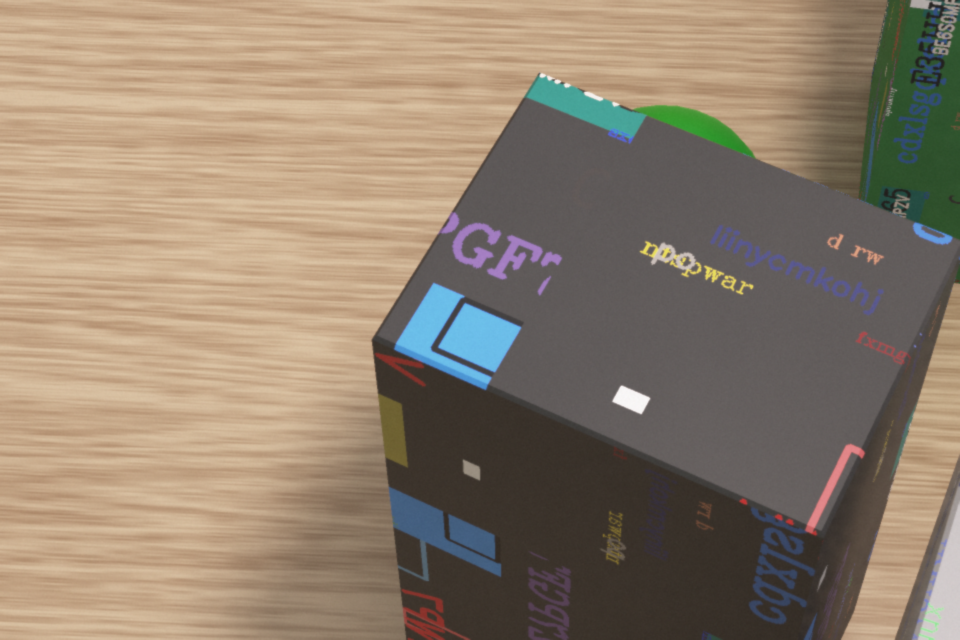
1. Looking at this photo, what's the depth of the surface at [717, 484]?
390 mm.
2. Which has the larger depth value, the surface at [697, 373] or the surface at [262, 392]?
The surface at [262, 392].
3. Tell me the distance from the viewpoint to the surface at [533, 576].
459 mm.
